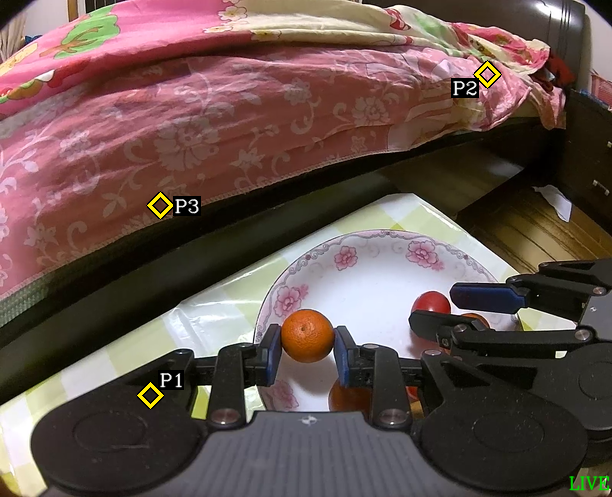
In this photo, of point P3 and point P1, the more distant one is point P3.
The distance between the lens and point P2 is 33.0 cm.
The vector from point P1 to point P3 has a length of 15.0 cm.
